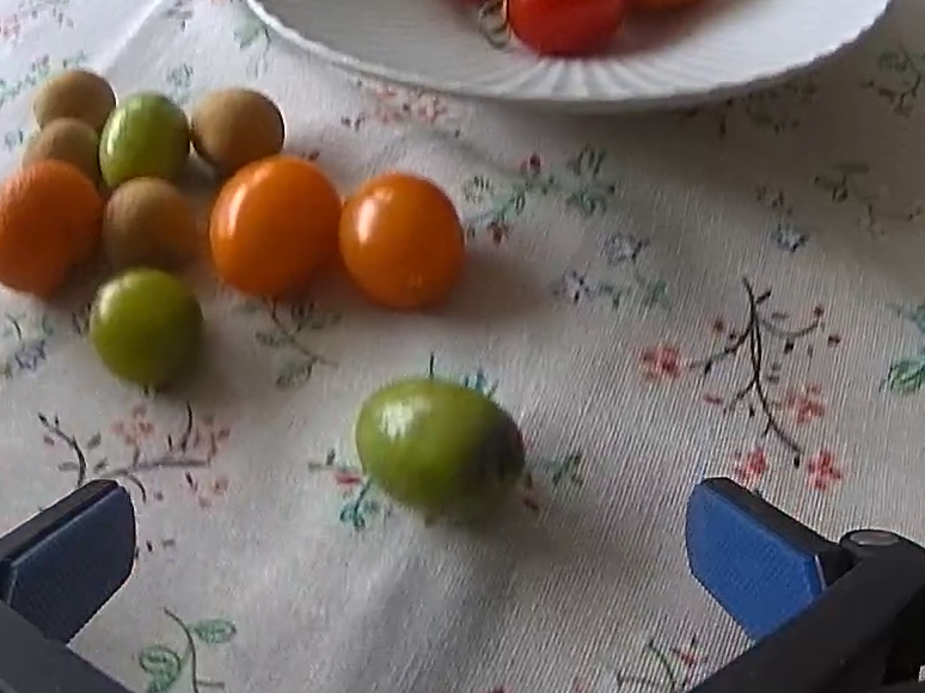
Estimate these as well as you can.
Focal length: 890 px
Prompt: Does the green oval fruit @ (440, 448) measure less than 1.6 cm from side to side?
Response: no

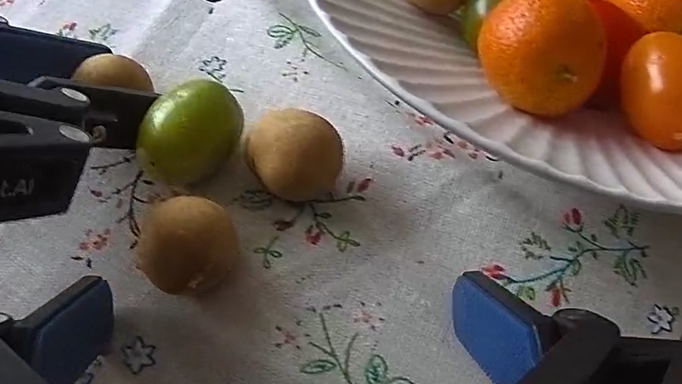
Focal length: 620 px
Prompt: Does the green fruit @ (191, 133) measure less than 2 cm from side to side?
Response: no

